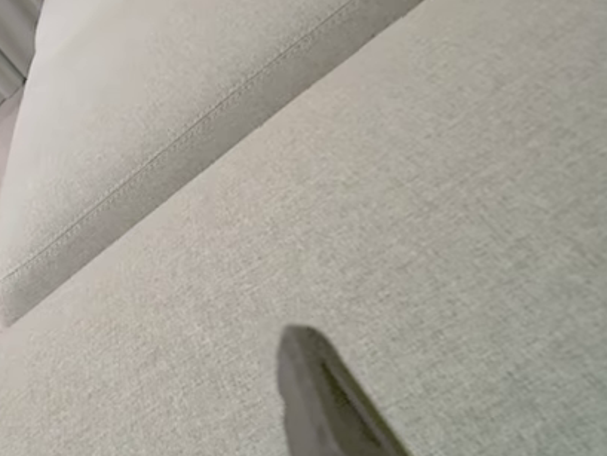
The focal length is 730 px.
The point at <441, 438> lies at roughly 20.8 cm from the camera.
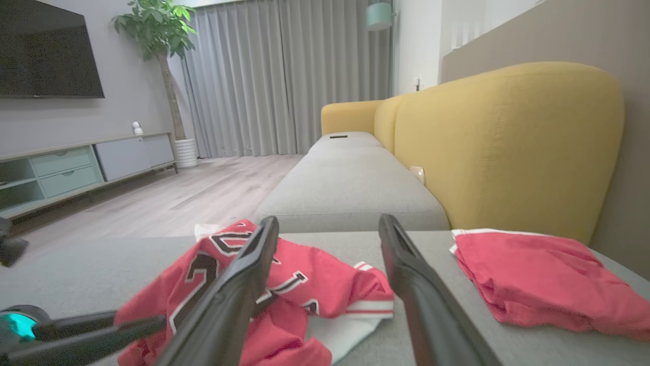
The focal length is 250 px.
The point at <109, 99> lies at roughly 247.5 cm from the camera.
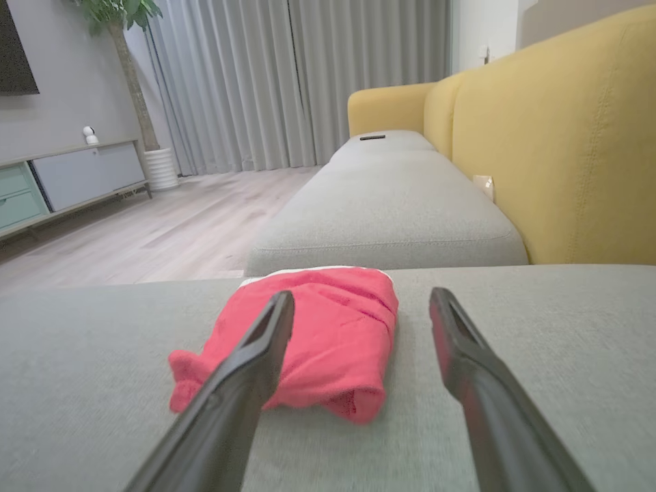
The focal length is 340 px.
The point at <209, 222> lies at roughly 216.8 cm from the camera.
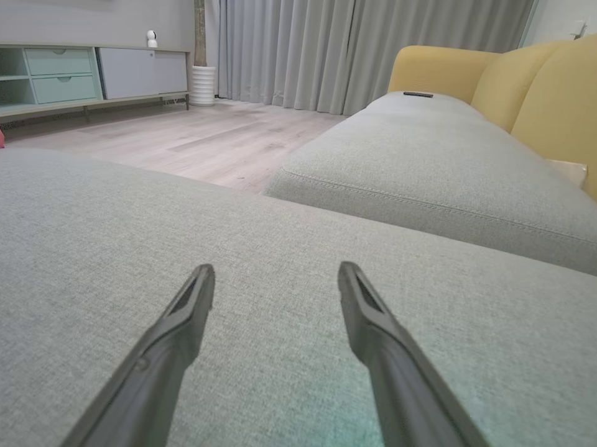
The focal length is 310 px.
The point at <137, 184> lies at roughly 30.0 cm from the camera.
